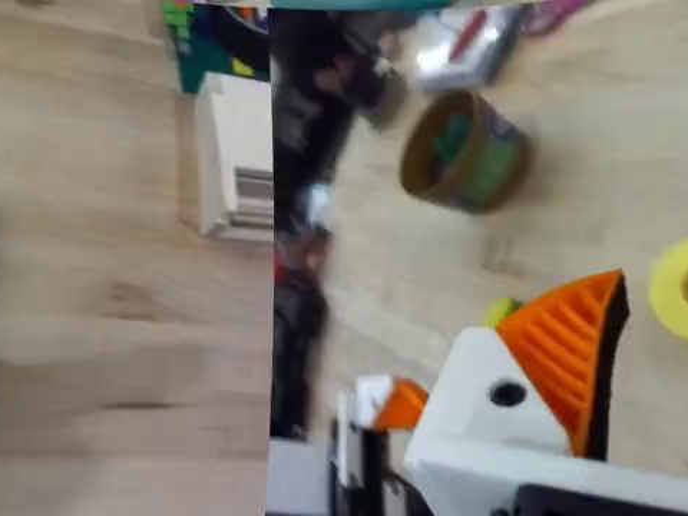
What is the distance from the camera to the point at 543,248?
1.366ft

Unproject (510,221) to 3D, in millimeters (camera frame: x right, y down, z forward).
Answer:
(140, -31, 433)

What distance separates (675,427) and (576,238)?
150 millimetres

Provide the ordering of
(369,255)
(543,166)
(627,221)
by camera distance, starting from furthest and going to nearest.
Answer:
(369,255) → (543,166) → (627,221)

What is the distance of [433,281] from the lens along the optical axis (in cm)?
44.8

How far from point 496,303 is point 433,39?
272 millimetres

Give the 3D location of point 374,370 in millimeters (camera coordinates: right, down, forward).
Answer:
(27, 97, 453)

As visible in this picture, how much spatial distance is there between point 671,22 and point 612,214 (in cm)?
17.2

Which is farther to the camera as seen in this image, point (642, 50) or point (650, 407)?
point (642, 50)

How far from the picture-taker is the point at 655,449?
1.161ft

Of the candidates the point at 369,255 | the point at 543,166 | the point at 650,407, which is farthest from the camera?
the point at 369,255

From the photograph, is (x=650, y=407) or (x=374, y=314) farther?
(x=374, y=314)

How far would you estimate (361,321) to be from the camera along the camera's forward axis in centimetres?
46.9

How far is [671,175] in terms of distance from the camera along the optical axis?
0.39 meters

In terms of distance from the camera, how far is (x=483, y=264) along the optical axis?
43.4cm

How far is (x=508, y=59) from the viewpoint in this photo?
0.47 m

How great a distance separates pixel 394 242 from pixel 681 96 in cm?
25.8

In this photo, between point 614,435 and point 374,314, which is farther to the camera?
point 374,314

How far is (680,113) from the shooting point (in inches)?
15.65

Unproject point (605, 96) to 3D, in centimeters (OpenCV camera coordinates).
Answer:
(21.8, -13.5, 42.6)

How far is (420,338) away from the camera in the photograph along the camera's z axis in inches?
17.34

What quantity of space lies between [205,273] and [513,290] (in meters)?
0.31

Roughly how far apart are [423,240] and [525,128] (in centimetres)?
13.1
